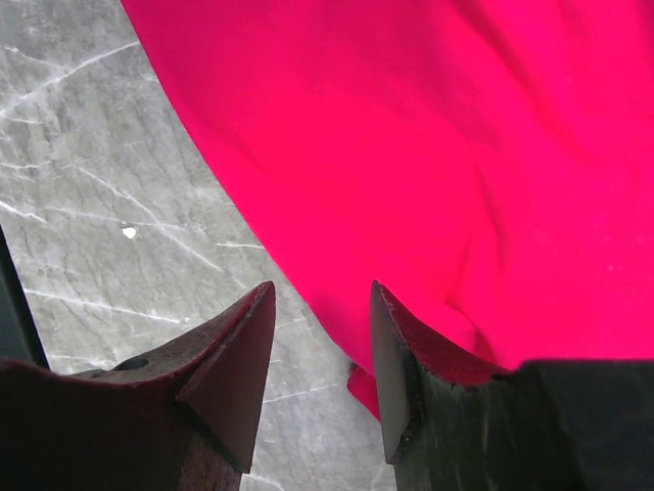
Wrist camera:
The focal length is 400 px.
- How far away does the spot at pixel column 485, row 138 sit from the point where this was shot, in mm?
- Roughly 197 mm from the viewpoint.
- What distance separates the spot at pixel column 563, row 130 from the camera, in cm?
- The camera is 19.6 cm from the spot at pixel column 563, row 130.
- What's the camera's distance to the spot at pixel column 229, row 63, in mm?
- I'd say 198 mm.
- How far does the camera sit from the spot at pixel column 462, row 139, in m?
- Roughly 0.198 m from the viewpoint.
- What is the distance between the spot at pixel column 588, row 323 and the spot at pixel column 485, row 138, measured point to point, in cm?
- Around 11.3 cm.
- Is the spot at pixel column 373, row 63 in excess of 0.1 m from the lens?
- Yes.
